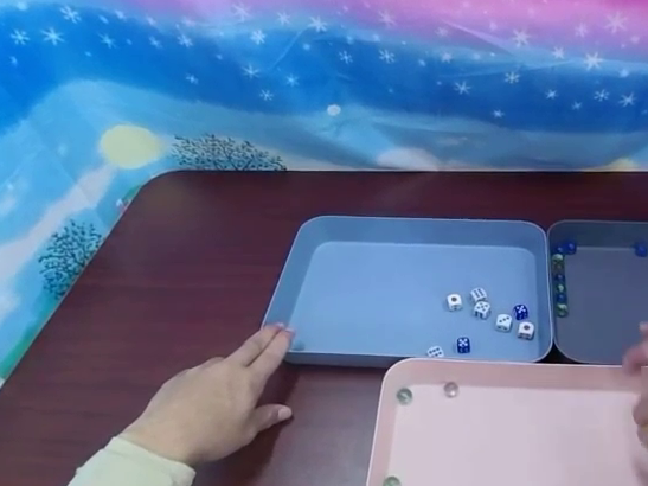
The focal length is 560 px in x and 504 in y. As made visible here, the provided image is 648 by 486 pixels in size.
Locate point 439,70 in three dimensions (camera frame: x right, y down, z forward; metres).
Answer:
(0.116, -0.196, 0.547)

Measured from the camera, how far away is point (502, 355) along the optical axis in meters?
0.51

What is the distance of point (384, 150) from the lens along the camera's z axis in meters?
0.69

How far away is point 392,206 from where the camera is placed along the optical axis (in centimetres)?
76.7

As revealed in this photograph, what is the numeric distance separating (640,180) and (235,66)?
53.6 centimetres

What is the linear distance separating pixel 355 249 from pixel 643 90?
351 mm

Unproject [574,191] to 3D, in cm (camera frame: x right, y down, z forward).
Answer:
(34.1, -7.7, 71.3)

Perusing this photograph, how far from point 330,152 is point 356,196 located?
94mm

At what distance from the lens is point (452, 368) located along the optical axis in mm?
495

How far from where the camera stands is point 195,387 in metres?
0.45

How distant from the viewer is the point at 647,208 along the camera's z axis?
0.70m

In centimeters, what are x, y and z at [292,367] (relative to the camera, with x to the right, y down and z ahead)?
(-2.8, 13.3, 56.8)

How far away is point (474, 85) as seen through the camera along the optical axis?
0.55 m

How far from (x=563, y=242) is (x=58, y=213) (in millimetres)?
547

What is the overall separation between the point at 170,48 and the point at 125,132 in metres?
0.21

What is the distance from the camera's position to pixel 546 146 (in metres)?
0.63

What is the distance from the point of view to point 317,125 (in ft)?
2.15
